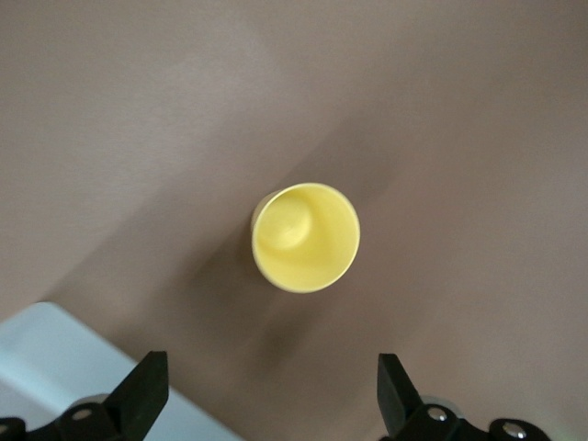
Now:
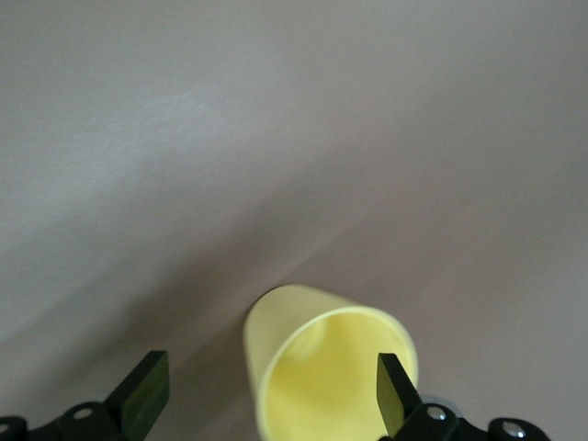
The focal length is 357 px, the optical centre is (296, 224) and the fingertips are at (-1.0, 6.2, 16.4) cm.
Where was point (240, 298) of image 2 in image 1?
[246, 203]
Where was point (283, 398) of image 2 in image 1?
[282, 266]
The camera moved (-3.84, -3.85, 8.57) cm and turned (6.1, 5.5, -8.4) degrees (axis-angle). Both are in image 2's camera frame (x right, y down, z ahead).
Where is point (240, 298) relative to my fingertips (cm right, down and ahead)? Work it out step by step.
Same point in image 1: (246, 203)
Lens distortion: small
Corrected for the turn = (246, 203) rotated by (-6.1, -5.5, 8.4) degrees = (212, 231)
Shift in y = 231 - 298 = -67 px
Pixels from centre = 231 - 224 = 7 px
Depth = (focal length · move down - pixels from centre · move ahead) / shift = (357 · (-3.85) - 7 · 8.57) / (-67) = (-1374.45 - 59.99) / (-67) = -1434.44 / (-67) = 21.4 cm
Right of the camera = (x - centre x) · depth / focal length = (240 - 296) · 21.4 / 357 = -3.4 cm
Down from the camera = (y - centre y) · depth / focal length = (298 - 224) · 21.4 / 357 = 4.4 cm
From the fingertips = (right, down, depth) - fingertips = (-3.4, 4.4, 21.4) - (-1.0, 6.2, 16.4) = (-2.4, -1.8, 5.0) cm
Between the fingers? no
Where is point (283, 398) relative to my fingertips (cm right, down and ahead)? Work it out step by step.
Same point in image 1: (282, 266)
Lens distortion: small
Corrected for the turn = (282, 266) rotated by (-6.1, -5.5, 8.4) degrees = (238, 301)
Shift in y = 301 - 398 = -97 px
Pixels from centre = 301 - 224 = 77 px
Depth = (focal length · move down - pixels from centre · move ahead) / shift = (357 · (-3.85) - 77 · 8.57) / (-97) = (-1374.45 - 659.89) / (-97) = -2034.34 / (-97) = 21.0 cm
Right of the camera = (x - centre x) · depth / focal length = (283 - 296) · 21.0 / 357 = -0.8 cm
Down from the camera = (y - centre y) · depth / focal length = (398 - 224) · 21.0 / 357 = 10.2 cm
From the fingertips = (right, down, depth) - fingertips = (-0.8, 10.2, 21.0) - (-1.0, 6.2, 16.4) = (0.2, 4.0, 4.6) cm
Between the fingers? no
